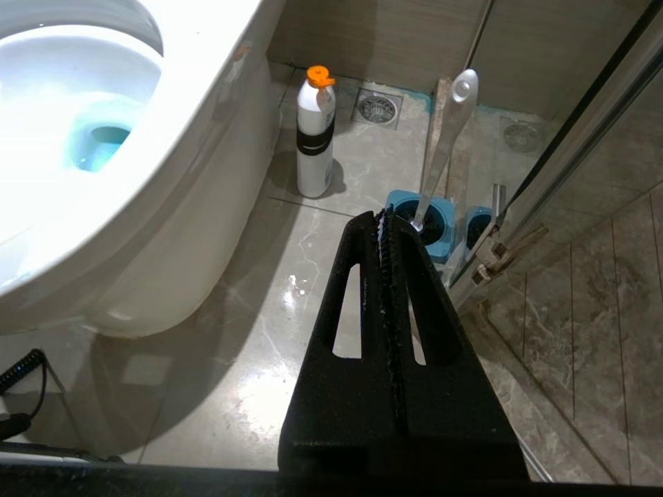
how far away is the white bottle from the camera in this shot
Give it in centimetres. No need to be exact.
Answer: 63 cm
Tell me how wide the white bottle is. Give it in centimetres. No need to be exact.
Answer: 6 cm
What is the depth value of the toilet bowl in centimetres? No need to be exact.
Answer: 60 cm
